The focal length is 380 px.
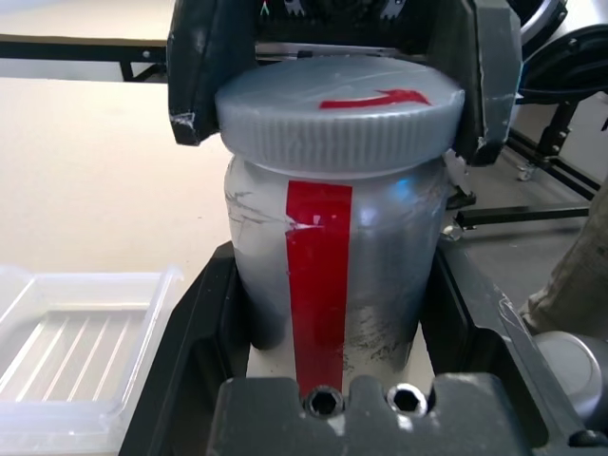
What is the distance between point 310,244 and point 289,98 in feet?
0.10

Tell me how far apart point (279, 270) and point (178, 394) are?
3.3cm

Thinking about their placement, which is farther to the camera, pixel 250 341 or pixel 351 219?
pixel 250 341

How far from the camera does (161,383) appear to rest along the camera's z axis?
0.08 m

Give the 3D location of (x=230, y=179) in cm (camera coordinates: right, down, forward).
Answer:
(-1.8, -1.2, 9.0)

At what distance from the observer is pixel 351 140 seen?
6.9 centimetres

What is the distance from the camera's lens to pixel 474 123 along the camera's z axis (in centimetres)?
7.4

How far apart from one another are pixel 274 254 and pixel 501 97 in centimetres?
5.7

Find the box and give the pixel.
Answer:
(81, 348)

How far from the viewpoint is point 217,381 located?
91mm

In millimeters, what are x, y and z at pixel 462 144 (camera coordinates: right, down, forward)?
(34, -18, 80)

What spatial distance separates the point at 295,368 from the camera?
0.340 feet

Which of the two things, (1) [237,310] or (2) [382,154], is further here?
(1) [237,310]

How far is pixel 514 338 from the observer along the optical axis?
0.258 feet

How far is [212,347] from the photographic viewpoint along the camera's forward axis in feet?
0.28

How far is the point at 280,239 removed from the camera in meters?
0.08

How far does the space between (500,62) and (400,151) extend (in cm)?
3.0
